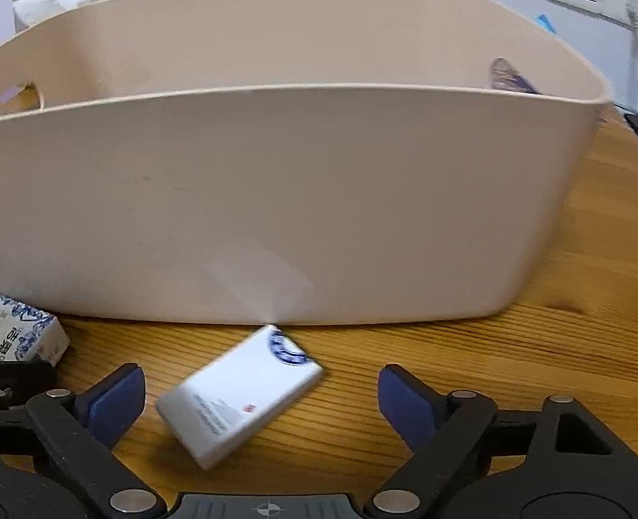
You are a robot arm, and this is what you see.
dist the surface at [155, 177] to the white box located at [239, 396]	85 millimetres.
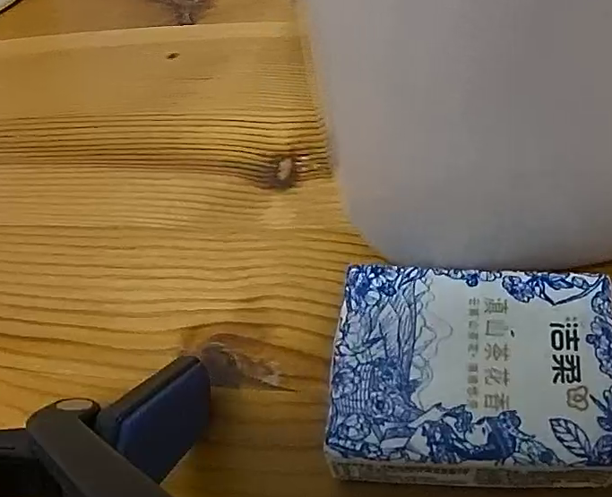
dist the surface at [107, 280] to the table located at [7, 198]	54 millimetres.
